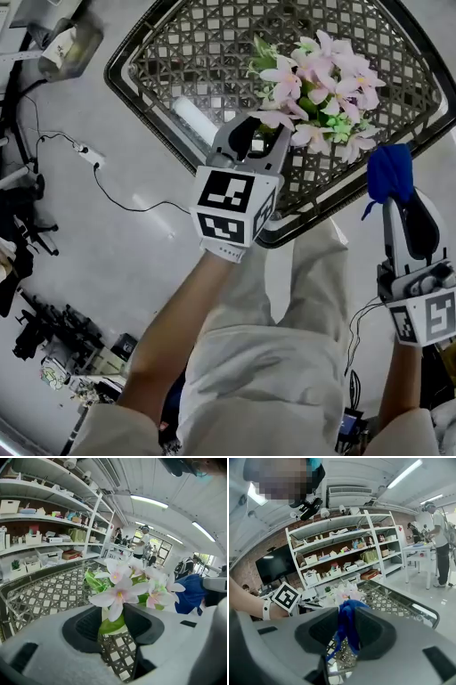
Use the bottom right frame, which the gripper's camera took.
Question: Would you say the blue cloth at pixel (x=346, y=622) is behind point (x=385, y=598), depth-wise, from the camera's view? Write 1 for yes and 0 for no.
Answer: 0

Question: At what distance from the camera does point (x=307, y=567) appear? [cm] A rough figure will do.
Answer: ~145 cm

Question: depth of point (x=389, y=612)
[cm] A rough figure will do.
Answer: ~28 cm

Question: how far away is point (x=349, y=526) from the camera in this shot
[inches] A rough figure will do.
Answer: ~82 in

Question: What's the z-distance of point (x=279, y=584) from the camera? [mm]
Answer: ~1876 mm

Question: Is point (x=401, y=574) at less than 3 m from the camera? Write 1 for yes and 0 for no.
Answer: 1

